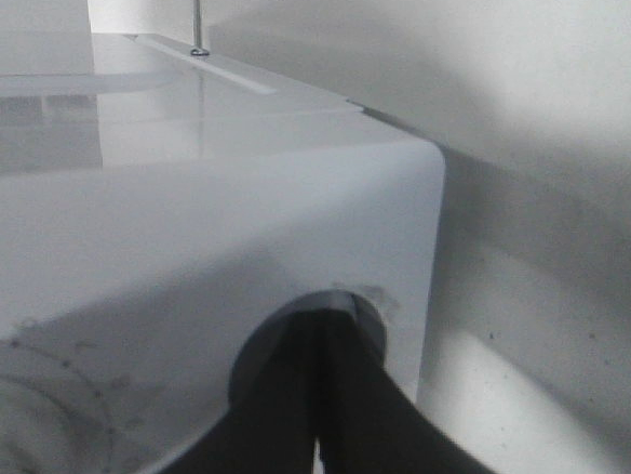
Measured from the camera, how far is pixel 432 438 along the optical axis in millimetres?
74

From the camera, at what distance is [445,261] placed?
0.464 ft

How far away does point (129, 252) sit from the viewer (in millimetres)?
84

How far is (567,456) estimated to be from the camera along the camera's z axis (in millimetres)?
115

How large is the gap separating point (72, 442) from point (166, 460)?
2.0 centimetres

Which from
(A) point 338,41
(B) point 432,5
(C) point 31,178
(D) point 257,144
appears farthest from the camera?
(A) point 338,41

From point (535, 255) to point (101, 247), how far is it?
8.5 cm

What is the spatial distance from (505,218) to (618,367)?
0.120 ft

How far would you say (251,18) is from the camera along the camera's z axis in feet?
0.796

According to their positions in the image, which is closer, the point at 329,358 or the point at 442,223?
the point at 329,358

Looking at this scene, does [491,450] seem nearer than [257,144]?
No

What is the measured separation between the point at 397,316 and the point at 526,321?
2.9cm

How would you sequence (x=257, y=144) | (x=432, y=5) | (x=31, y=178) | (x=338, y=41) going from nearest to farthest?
(x=31, y=178) → (x=257, y=144) → (x=432, y=5) → (x=338, y=41)

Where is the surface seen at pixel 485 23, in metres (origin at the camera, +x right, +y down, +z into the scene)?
(0.037, -0.047, 0.117)

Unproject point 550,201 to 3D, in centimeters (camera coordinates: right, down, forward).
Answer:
(4.7, -0.7, 10.9)

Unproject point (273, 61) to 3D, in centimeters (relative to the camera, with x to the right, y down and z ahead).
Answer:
(-1.8, -7.5, 22.7)

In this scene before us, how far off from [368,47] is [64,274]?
0.114m

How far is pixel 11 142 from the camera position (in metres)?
0.088

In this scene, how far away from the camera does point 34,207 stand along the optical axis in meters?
0.076

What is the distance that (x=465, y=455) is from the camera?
0.070m

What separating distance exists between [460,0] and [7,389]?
4.63 inches

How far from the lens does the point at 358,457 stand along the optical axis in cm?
6.9

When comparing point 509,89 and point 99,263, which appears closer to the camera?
point 99,263
